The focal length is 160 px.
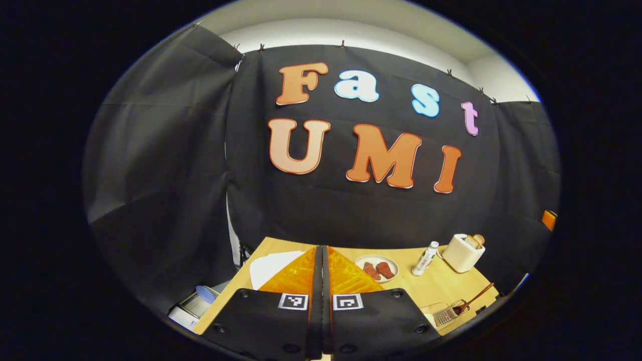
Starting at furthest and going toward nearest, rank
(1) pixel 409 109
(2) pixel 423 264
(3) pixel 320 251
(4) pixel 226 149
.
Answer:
(4) pixel 226 149 > (1) pixel 409 109 > (2) pixel 423 264 > (3) pixel 320 251

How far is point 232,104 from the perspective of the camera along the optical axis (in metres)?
0.754

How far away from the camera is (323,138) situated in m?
0.729

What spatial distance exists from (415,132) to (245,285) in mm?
1016

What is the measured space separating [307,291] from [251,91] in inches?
41.14

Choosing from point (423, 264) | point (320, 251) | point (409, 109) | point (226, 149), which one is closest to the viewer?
point (320, 251)

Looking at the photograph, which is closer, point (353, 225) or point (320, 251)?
point (320, 251)

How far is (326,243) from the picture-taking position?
33.21 inches

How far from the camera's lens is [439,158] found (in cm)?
65.1

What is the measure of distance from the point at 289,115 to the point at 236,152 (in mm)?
400

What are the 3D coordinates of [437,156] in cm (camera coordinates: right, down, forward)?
(57.7, -14.0, 65.0)

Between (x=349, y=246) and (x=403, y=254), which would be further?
(x=349, y=246)

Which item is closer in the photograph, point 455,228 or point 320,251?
point 320,251

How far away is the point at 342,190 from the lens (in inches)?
29.76

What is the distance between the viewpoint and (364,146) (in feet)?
2.275

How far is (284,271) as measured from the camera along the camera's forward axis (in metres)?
0.103

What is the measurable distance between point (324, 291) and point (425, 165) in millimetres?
796

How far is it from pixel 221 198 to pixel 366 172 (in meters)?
0.835

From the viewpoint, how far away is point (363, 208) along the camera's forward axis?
0.759 m

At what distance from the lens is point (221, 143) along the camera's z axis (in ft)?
2.576

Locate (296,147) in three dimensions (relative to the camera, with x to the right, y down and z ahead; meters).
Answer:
(-0.130, -0.188, 0.768)

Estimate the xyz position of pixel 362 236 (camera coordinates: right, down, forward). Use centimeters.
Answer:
(21.5, 34.1, 79.9)

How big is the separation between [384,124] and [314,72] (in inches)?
18.68
